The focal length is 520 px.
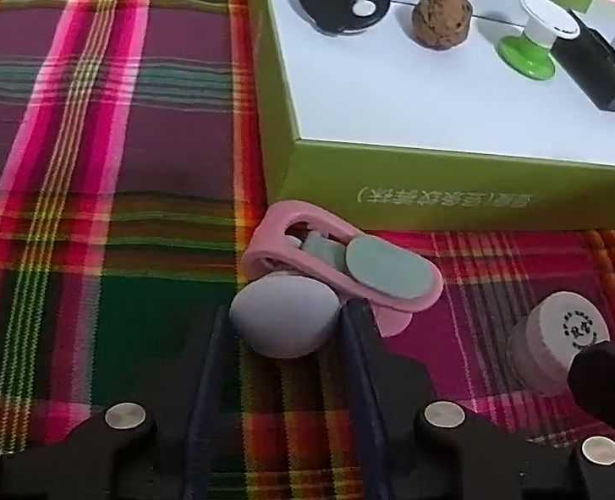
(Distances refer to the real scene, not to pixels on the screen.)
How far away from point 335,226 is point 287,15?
129mm

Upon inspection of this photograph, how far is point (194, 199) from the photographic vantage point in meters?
0.15

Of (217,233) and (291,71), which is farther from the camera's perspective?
(291,71)

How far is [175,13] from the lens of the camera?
0.20 metres

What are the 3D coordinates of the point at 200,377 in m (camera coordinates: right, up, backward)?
(-0.019, -0.024, -0.092)

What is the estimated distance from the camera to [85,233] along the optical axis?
13.7 centimetres

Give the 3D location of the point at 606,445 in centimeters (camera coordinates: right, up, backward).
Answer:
(4.8, -3.3, -7.1)

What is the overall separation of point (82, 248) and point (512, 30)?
0.24m

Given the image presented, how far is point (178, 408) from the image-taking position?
0.277 feet

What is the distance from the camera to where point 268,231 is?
0.420 ft

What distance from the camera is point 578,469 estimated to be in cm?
6.8

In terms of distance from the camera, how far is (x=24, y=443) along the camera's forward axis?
0.10m

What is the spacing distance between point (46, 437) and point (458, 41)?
8.60 inches

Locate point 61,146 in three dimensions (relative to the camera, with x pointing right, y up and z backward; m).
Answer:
(-0.079, 0.032, -0.152)

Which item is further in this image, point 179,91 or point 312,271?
point 179,91

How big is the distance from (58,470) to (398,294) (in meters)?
0.08

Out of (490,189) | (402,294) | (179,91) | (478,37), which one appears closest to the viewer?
(402,294)

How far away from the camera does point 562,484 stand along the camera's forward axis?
68 millimetres

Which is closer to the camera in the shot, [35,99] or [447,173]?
[447,173]

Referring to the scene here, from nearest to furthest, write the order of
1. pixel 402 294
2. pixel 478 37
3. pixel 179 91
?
pixel 402 294
pixel 179 91
pixel 478 37

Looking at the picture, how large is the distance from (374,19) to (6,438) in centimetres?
20.2

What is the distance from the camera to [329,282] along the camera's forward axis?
0.12 meters

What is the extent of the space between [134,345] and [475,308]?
0.321 feet
